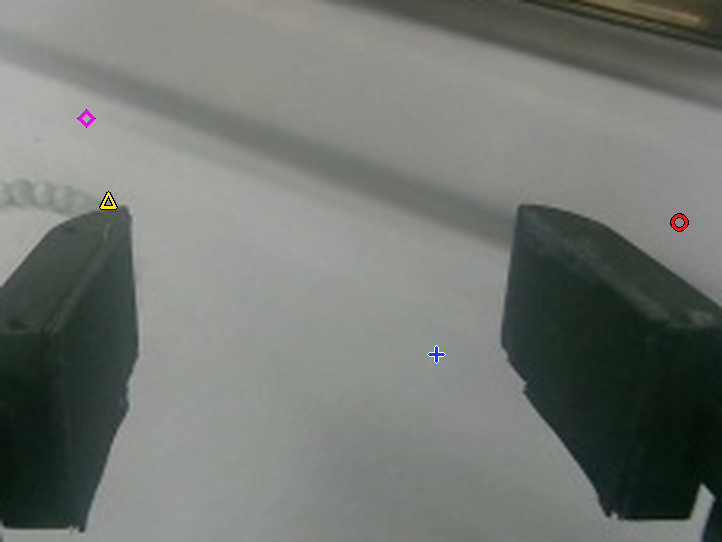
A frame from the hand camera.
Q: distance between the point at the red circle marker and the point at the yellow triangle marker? Around 0.146 meters
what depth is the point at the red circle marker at Around 0.183 meters
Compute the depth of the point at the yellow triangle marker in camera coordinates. Around 0.173 meters
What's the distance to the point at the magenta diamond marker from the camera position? Around 0.187 meters
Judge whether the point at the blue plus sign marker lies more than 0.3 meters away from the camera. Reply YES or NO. NO
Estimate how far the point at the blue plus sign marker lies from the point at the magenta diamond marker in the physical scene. Around 0.118 meters
